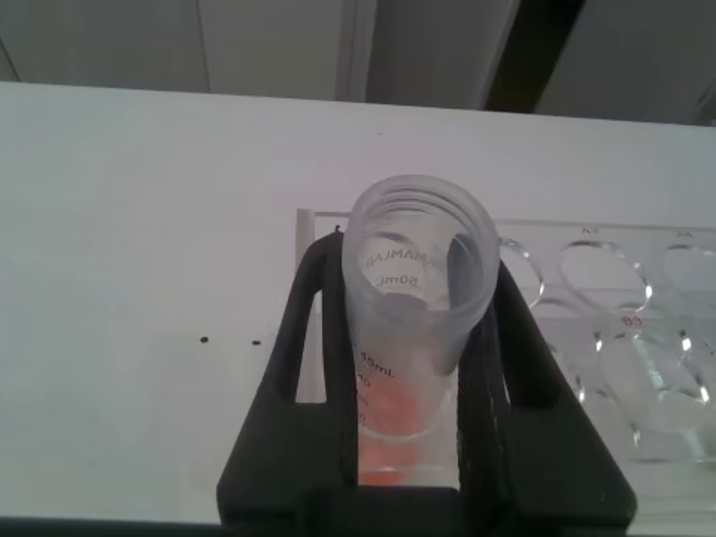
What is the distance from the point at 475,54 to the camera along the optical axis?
0.886 metres

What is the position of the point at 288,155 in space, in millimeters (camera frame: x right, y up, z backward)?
(-38, 61, -263)

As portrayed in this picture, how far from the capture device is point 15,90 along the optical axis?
26.9 cm

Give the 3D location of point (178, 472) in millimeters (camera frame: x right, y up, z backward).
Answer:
(-60, -68, -159)

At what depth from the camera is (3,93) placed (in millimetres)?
265

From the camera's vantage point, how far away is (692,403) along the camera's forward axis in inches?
7.42

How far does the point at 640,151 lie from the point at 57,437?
348 mm

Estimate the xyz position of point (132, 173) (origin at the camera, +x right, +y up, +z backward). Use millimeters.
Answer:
(-112, 47, -239)

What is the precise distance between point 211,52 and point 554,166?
88.6 cm

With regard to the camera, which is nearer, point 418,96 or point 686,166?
point 686,166

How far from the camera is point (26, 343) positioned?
0.589 ft

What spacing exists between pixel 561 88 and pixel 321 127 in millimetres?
1249

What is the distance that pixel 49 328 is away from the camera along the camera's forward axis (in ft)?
0.604

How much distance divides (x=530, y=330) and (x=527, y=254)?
157 mm

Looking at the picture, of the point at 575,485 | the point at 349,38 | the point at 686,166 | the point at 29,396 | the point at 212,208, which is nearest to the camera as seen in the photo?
the point at 575,485

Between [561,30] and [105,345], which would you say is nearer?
[105,345]

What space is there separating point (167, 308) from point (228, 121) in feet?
0.415

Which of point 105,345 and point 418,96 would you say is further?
point 418,96

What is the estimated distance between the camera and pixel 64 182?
9.08 inches

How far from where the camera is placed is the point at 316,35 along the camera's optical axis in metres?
0.750

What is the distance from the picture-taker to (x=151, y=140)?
256 mm

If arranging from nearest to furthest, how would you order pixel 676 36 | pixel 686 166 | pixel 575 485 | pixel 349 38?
pixel 575 485
pixel 686 166
pixel 349 38
pixel 676 36

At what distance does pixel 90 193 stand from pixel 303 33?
2.084 feet
